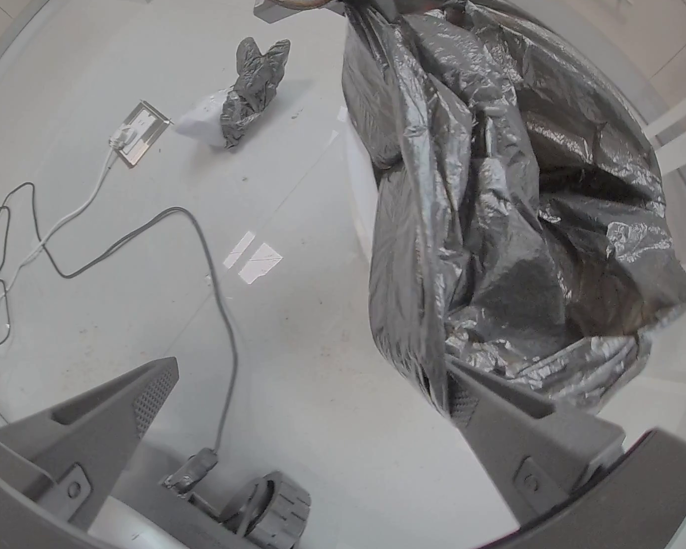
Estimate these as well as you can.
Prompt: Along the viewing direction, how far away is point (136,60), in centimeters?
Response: 34 centimeters

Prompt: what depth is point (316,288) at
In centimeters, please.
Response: 35 centimeters

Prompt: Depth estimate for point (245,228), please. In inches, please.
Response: 14 inches

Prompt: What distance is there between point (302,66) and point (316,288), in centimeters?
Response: 38 centimeters

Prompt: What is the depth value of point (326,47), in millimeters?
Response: 362 millimeters

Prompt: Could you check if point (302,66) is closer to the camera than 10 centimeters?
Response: Nope

